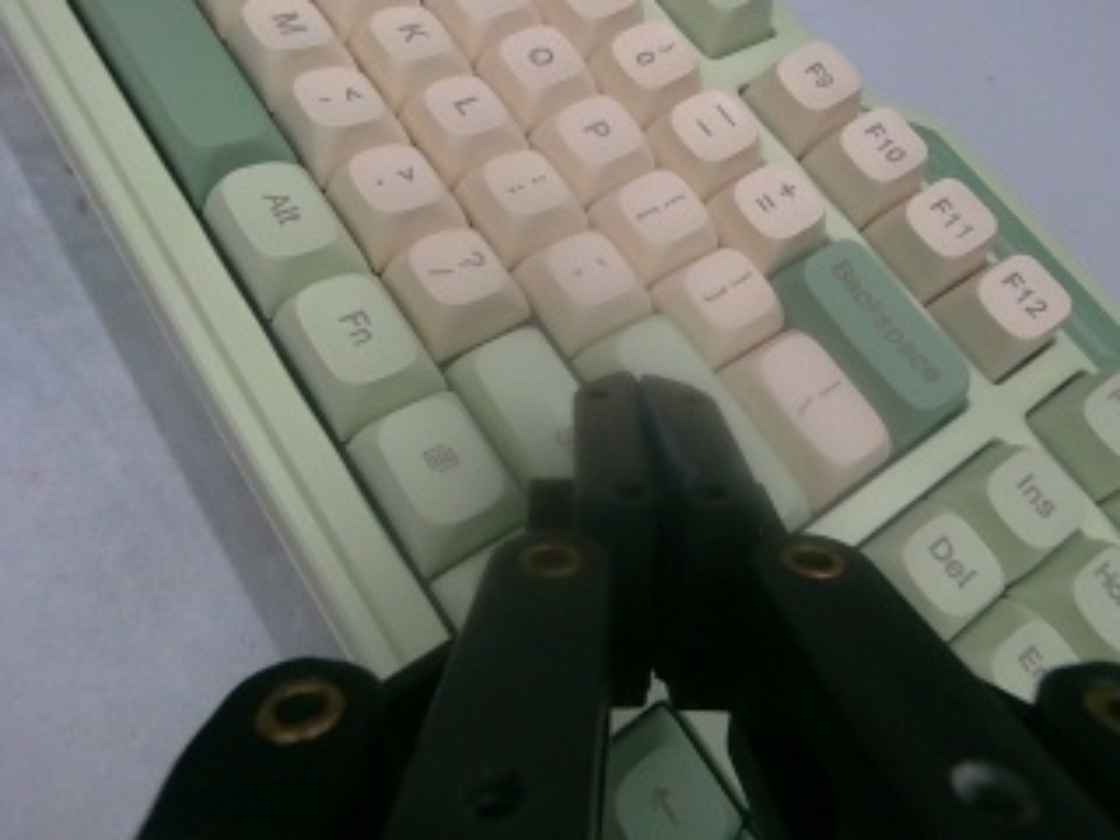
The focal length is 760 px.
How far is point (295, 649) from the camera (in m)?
0.116
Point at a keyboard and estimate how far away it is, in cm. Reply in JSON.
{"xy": [460, 204], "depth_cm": 12.9}
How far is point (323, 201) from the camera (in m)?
0.120
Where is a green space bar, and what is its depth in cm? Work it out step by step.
Pixel: (215, 131)
Opposite edges: (137, 107), (225, 55)
Size in the image = √((225 - 137)² + (107 - 55)²) = 102 px
True size ≈ 1.7 cm
Depth = focal length · true size / size in the image = 760 · 1.7 / 102 = 12.7 cm
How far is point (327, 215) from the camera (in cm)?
11.8
